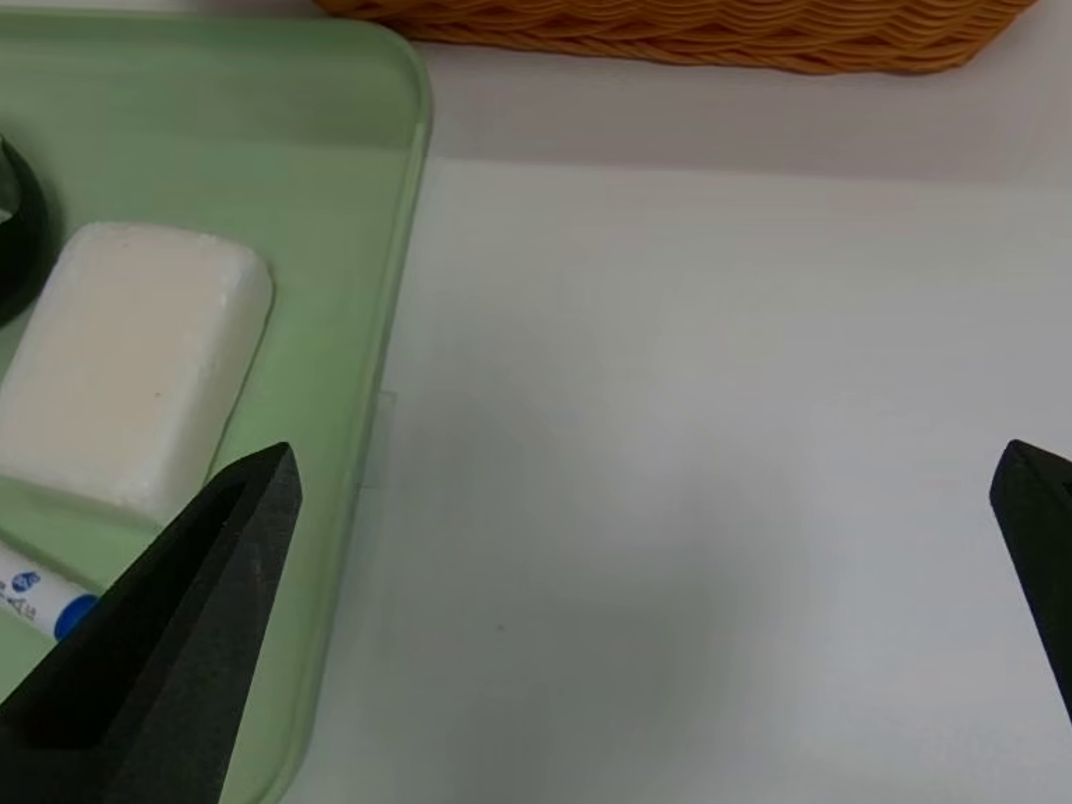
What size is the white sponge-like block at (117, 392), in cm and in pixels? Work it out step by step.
Actual span: about 8.3 cm
Endpoints: (79, 495), (179, 230)
Span in pixels = sqrt((179 - 79)^2 + (495 - 230)^2) = 283 px
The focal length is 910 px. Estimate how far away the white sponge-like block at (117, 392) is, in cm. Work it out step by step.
Distance from the camera = focal length * actual span / span in pixels = 910 * 8.3 / 283 = 26.7 cm
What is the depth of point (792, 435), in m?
0.265
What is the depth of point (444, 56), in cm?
31.5
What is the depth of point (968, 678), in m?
0.241
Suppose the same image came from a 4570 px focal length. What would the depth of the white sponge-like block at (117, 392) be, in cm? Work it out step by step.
Distance from the camera = focal length * actual span / span in pixels = 4570 * 8.3 / 283 = 134.0 cm
